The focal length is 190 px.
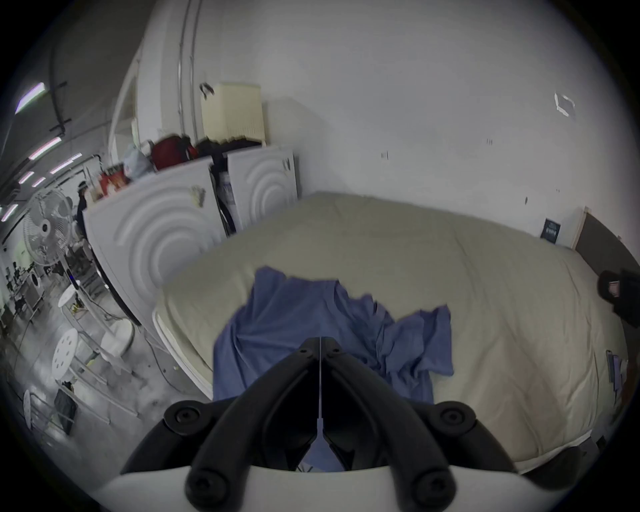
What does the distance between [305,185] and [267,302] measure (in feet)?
3.899

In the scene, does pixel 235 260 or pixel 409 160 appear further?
pixel 409 160

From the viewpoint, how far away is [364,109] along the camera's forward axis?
907mm

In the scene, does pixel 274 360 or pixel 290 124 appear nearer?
pixel 274 360

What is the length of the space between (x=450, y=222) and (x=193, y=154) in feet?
4.082

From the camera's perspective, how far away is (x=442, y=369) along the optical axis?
233mm

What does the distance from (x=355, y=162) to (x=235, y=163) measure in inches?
29.29

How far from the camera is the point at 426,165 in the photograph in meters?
0.927

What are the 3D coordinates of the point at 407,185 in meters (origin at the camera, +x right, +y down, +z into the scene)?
(0.540, -0.443, 1.047)

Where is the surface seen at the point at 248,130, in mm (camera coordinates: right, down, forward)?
(-478, -839, 1020)

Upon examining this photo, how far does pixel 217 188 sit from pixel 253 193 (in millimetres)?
191

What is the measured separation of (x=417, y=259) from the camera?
0.512 meters

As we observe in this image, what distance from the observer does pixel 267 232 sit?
0.693 meters

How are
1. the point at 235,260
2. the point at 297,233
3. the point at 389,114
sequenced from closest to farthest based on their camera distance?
the point at 235,260 < the point at 297,233 < the point at 389,114

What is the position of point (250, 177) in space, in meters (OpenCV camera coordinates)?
(-0.359, -0.408, 0.876)

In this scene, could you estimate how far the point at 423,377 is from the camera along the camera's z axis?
229 mm

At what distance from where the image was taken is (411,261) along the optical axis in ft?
1.657

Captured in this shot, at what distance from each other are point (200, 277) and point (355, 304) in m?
0.428

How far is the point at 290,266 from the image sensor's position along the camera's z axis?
0.513 metres

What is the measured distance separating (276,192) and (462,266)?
1.032 meters

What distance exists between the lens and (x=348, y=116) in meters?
0.974

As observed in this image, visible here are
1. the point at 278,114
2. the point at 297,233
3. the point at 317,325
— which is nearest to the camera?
the point at 317,325

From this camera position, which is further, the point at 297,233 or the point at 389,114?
the point at 389,114
